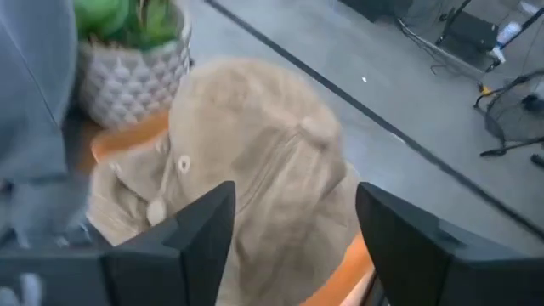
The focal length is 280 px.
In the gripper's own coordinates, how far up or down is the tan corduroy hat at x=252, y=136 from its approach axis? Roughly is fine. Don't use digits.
Up nine millimetres.
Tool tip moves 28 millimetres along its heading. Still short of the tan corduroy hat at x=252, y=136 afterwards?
Yes.
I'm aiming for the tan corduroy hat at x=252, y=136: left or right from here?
Left.
